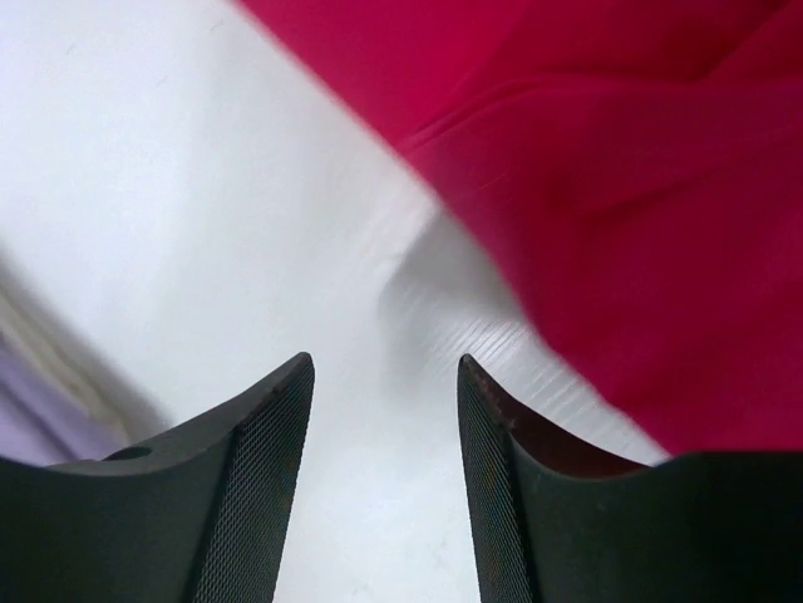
### So in this frame, is the gripper off to the left or the right of the lavender strip at (25, 402)?
right

### Which way should the gripper move sideways to line up with the red t-shirt at (627, 163), left or right?
right

### With the camera as the reference point, is the red t-shirt at (627, 163) farther or closer than the lavender strip at (25, 402)?
closer

### In the frame, which way do you look from the red t-shirt at (627, 163) to find the lavender strip at (25, 402): down or up?
down

